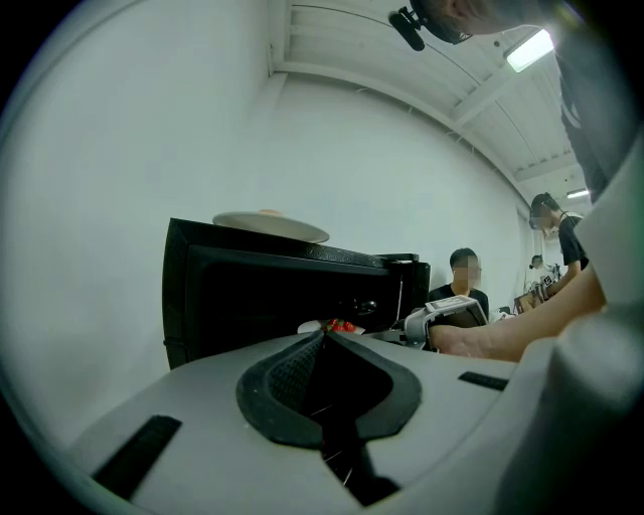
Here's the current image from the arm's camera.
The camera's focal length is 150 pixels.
1. Tell me the distance from the viewpoint to the surface at (436, 131). Answer in a sentence.
The depth is 44.2 inches.
2. How much distance separates the camera from the surface at (304, 256)? Tell me briefly.
7.0 inches from the camera.
3. How far away does the surface at (396, 167) sit from the point where this was shot? Tell me briefly.
40.4 inches or so.
4. Compute the depth of the surface at (299, 216) in camera coordinates. Answer in a sentence.
It's about 35.7 inches away.
